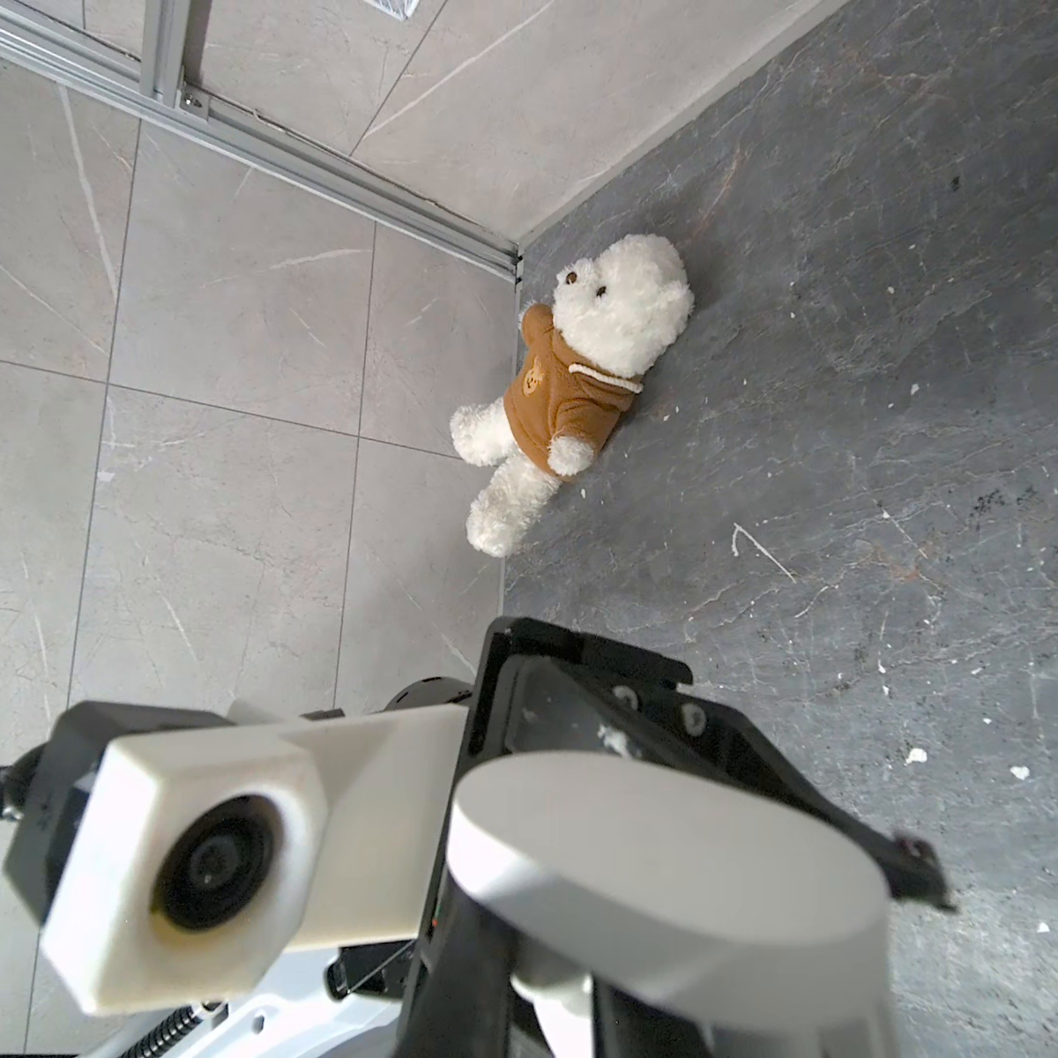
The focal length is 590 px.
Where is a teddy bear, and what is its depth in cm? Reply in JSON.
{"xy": [598, 339], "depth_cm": 51.9}
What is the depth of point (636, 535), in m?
0.577
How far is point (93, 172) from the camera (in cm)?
58.6
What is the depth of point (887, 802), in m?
0.374
